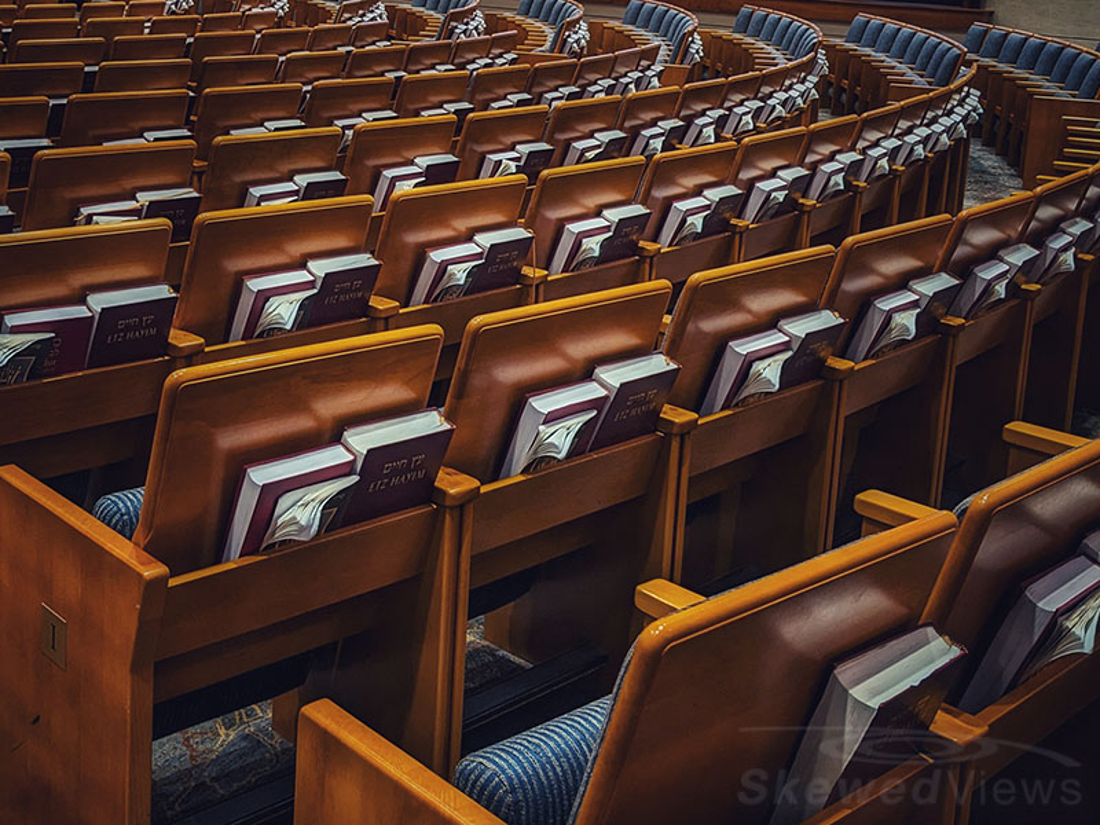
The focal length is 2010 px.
Q1. Need to know how long the maroon book cover at pixel 272,499 is before moving on. Give it in feet.
A1. 0.7 feet

Q2. distance camera the maroon book cover at pixel 272,499
Give it in feet.
A2. 9.2 feet

Q3. Figure out whether the pew armrest at pixel 1040,439 or the curved wooden backrest at pixel 266,428 is nearer the camera.
A3. the curved wooden backrest

